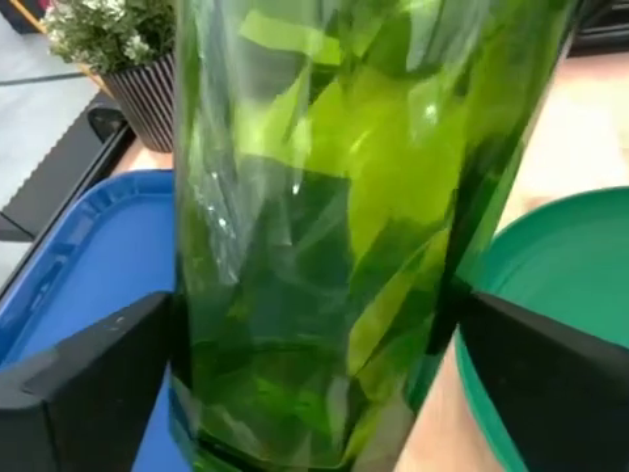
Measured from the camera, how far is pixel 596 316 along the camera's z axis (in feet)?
0.952

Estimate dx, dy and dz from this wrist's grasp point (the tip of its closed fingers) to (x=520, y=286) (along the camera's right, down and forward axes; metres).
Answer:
(0.142, 0.015, 0.196)

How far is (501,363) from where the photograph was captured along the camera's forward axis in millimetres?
94

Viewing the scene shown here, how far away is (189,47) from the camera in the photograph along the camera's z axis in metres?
0.076

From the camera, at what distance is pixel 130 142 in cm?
54.8

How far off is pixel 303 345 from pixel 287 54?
5.4 cm

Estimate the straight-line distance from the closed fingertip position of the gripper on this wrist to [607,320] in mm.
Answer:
260

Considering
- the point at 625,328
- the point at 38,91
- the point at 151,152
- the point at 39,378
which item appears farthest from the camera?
the point at 38,91

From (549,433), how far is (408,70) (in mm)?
70

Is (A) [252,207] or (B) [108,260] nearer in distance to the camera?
(A) [252,207]

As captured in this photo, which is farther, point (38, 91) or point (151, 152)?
point (38, 91)

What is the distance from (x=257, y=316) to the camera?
0.273 ft

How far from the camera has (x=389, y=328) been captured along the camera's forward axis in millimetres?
87

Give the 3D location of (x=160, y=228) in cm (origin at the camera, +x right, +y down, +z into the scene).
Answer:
(-16.2, -0.8, 43.4)

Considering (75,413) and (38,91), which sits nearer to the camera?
(75,413)

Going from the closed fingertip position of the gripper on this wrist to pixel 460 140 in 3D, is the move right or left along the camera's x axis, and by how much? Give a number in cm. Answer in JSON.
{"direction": "right", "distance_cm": 2.4}

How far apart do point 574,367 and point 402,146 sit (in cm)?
4.7

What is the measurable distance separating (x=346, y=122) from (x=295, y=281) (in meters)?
0.030

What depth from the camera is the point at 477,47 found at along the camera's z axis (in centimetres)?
7.0

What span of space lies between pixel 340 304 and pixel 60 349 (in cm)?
5.0

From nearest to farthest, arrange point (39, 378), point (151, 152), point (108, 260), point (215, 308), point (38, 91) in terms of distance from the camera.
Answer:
point (39, 378), point (215, 308), point (108, 260), point (151, 152), point (38, 91)

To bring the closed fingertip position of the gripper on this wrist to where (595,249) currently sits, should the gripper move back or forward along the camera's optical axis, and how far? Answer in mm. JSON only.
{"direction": "forward", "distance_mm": 202}

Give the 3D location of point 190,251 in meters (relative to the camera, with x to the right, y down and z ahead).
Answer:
(-0.026, 0.003, 0.087)

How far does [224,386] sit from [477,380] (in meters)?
0.211

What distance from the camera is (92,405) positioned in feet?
0.216

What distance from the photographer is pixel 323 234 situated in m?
0.077

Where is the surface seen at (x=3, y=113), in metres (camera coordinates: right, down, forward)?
(-2.093, -0.826, 2.673)
